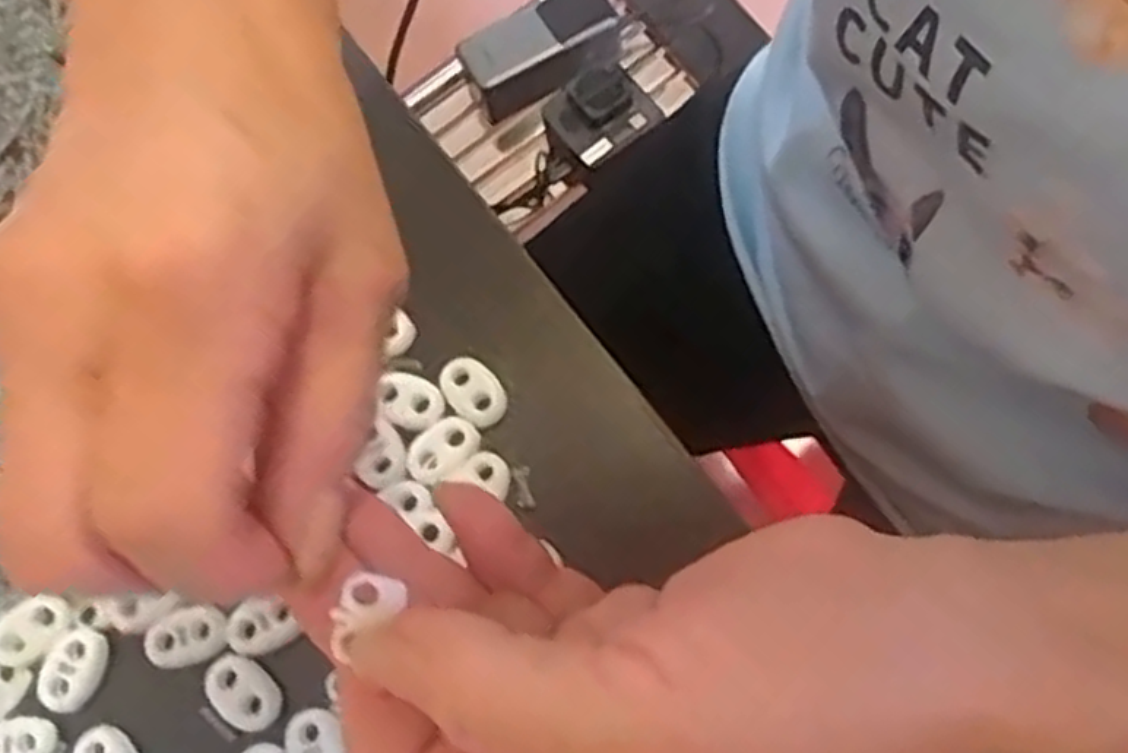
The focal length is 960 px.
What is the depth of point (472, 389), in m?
0.279
